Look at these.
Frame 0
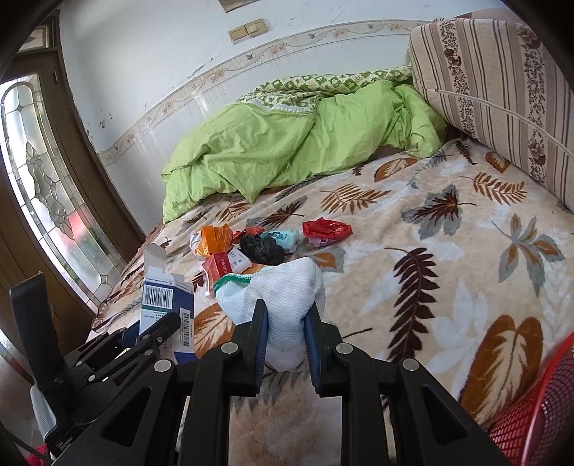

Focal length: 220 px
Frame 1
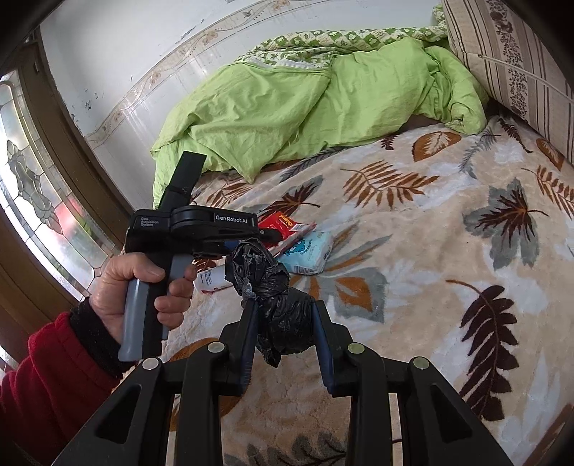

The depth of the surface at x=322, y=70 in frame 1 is 406 millimeters.
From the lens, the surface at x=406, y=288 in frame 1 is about 179 millimeters away.
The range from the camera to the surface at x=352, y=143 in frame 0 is 578 millimeters.
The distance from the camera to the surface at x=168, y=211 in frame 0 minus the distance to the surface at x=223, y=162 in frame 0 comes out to 178 millimeters.
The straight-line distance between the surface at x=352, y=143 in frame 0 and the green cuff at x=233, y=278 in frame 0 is 588 millimeters.
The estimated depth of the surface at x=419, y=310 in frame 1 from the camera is 158 millimeters.
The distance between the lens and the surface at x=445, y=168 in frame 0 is 405 millimeters.
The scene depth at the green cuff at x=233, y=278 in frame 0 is 158 millimeters.
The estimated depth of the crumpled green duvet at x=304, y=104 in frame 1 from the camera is 433 millimeters.
